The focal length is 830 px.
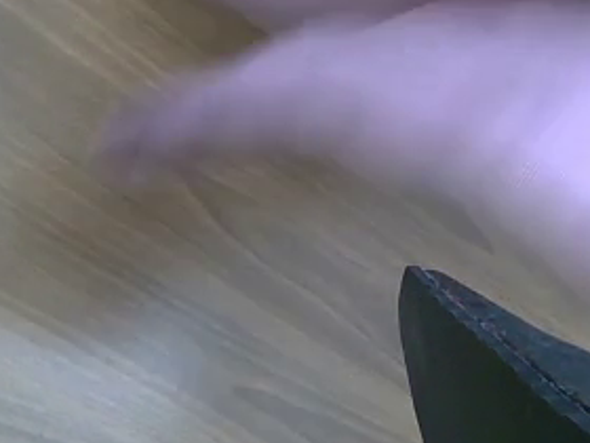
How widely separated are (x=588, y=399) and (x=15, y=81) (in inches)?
10.30

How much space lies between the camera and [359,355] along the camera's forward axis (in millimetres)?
396

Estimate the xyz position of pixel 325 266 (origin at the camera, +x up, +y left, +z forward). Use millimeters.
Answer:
(-21, -13, 387)

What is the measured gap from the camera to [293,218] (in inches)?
14.87

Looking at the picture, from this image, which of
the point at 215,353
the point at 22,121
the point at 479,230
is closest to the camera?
the point at 22,121

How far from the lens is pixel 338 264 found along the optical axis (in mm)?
391

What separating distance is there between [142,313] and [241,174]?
76 millimetres

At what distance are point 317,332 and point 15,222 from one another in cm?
14.9

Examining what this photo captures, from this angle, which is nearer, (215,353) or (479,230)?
(215,353)

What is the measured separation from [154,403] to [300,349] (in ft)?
0.25

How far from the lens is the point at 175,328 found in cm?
33.8

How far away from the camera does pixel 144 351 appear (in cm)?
32.9

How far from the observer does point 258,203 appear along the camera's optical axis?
367mm

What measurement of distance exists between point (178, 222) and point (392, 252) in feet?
0.40

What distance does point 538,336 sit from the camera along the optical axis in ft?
0.37

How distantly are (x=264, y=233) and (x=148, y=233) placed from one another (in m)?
0.06

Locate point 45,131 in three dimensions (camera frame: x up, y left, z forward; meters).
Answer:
(0.034, 0.096, 0.309)

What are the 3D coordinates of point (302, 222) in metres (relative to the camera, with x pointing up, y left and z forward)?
(0.000, -0.003, 0.381)

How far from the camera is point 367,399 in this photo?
15.65 inches

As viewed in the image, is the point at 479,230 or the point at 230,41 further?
the point at 479,230

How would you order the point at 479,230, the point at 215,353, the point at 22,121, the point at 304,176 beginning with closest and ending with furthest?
the point at 22,121 → the point at 215,353 → the point at 304,176 → the point at 479,230

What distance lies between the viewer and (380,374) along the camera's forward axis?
15.87 inches

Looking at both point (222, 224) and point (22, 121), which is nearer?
point (22, 121)
